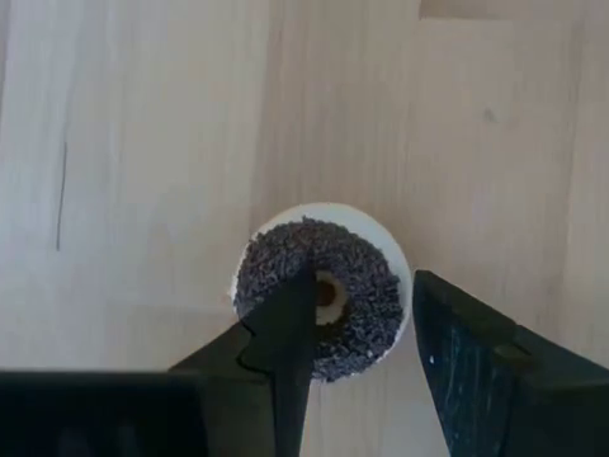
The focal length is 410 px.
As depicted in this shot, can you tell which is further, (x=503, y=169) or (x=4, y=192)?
(x=4, y=192)

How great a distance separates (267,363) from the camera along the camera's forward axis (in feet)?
0.204

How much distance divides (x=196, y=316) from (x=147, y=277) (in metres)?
0.020

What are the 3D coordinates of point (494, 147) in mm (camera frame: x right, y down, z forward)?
(55, -23, 115)

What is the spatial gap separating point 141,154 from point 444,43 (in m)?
0.100

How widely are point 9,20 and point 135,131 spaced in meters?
0.061

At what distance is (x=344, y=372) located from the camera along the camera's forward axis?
10.4 centimetres

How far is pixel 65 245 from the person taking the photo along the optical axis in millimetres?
140

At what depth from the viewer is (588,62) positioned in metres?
0.111

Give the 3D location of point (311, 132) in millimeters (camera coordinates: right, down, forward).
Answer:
(2, -29, 125)

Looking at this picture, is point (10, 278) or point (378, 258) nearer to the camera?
point (378, 258)

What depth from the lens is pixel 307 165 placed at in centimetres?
12.5

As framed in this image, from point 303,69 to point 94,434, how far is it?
11.3cm

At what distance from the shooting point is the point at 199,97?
132 mm

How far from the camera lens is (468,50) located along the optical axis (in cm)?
11.7

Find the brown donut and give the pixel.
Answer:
[320, 296]

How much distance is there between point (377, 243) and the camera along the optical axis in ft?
0.342

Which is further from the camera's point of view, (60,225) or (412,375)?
(60,225)
